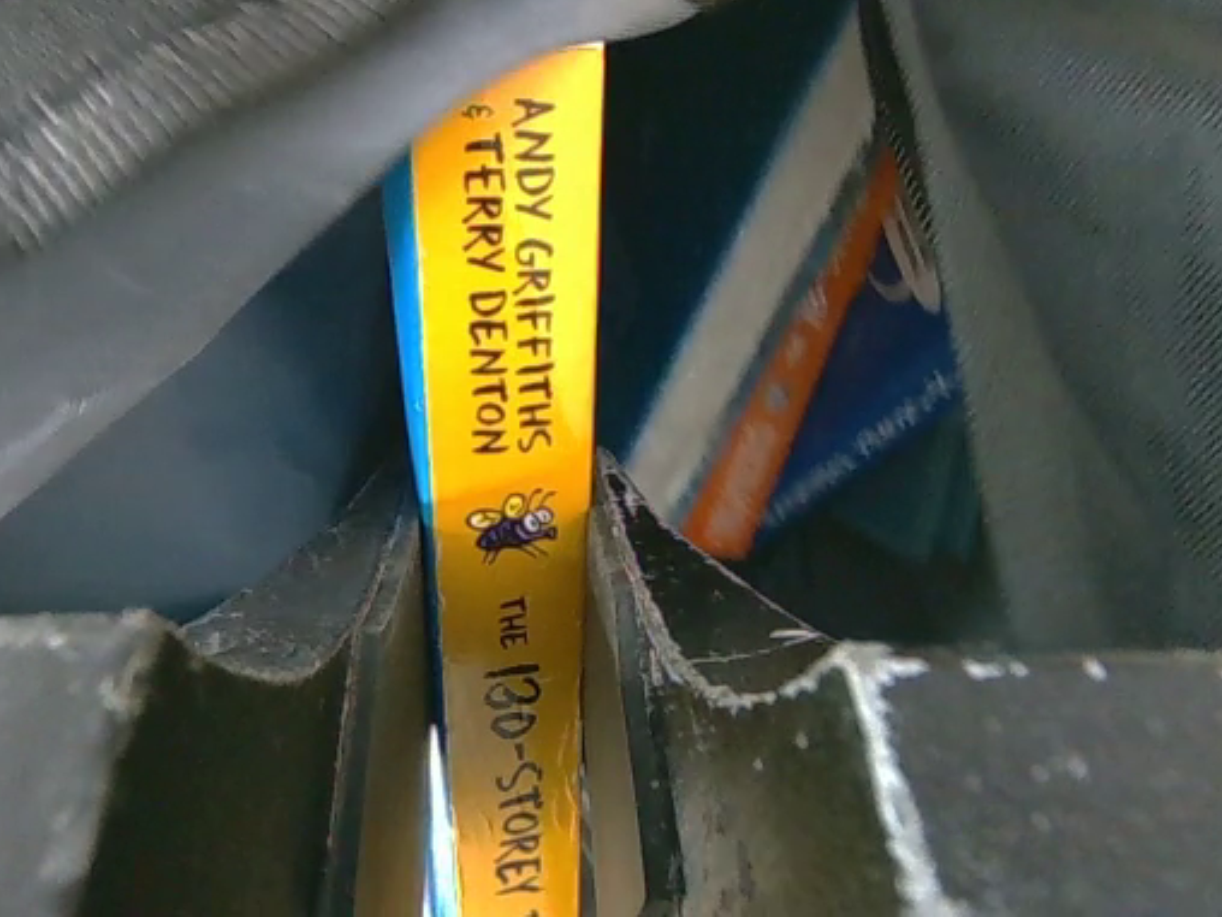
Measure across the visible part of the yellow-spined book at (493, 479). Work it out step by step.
Physical size ≈ 2.1 cm
Edges: (417, 477), (590, 483)
Apparent size = √((590 − 417)² + (483 − 477)²) = 173 px
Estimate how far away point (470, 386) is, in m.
0.10
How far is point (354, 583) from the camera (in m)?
0.09
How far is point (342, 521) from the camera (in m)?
0.11
